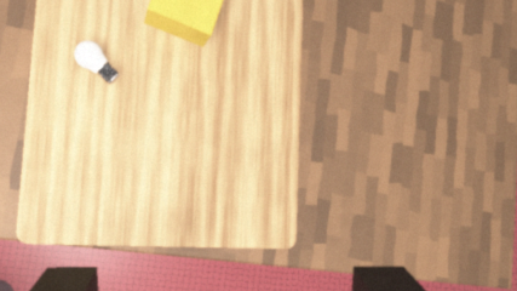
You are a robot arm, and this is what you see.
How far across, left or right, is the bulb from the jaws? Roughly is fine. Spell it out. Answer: Left: ninety-six millimetres.
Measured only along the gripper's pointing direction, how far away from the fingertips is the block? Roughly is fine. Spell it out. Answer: Two hundred sixty millimetres.
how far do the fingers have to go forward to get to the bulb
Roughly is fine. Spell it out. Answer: Two hundred forty-six millimetres.
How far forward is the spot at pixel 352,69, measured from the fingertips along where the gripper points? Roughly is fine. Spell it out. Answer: Three hundred twenty-three millimetres.
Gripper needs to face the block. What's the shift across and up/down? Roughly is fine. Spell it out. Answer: Left: twenty-four millimetres, up: one hundred millimetres.
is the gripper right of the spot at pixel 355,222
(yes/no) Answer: No.
